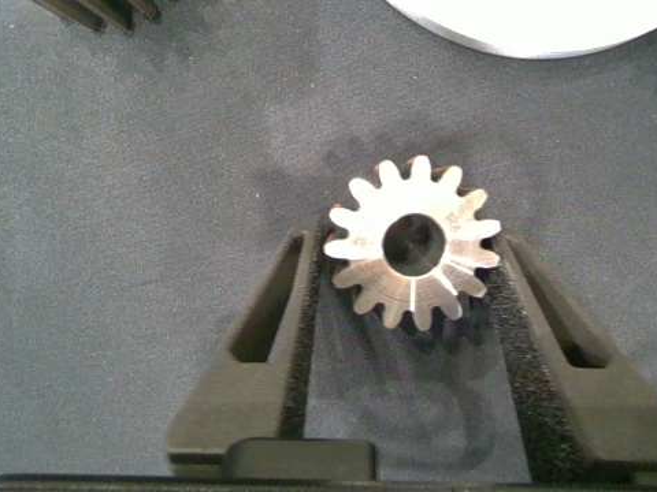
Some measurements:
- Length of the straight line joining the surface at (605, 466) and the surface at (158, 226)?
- Roughly 5 inches.
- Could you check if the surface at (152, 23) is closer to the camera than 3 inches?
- No.
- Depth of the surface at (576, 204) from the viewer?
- The camera is 5 inches from the surface at (576, 204).
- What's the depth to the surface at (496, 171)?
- 5 inches from the camera.
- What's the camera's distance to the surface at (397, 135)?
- It's 5 inches away.
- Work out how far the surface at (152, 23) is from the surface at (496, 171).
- It comes to 4 inches.
